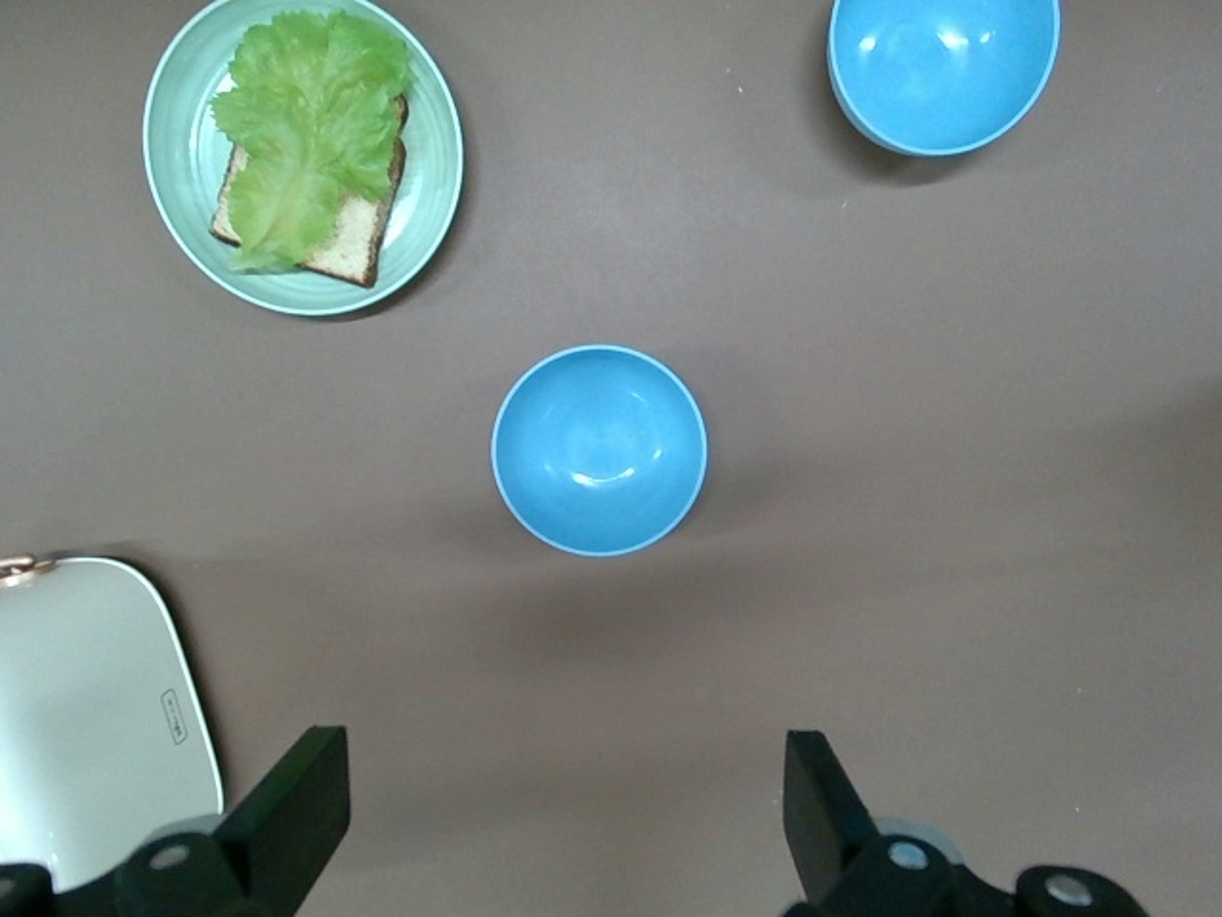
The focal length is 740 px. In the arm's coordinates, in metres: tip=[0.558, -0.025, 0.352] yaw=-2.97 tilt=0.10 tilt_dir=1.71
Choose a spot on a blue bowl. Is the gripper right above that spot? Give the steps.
Blue bowl: at (600, 444)
Where the gripper would land: (603, 463)
Offset right in the picture ≈ -0.002 m
Offset up in the picture ≈ 0.013 m
Picture right, in the arm's axes = (cos(yaw), sin(yaw)) = (cos(-2.97), sin(-2.97)) = (-0.985, -0.171)
Picture up, in the arm's axes = (-sin(yaw), cos(yaw)) = (0.171, -0.985)
Move = offset right * picture right + offset up * picture up = -0.002 * (-0.985, -0.171) + 0.013 * (0.171, -0.985) = (0.004, -0.012) m
New position = tip + move = (0.558, -0.025) + (0.004, -0.012) = (0.562, -0.037) m
Length of the move = sqrt(0.004^2 + (-0.012)^2) = 0.013 m
Lined up (within 0.02 m)? 0.013 < 0.02, so yes
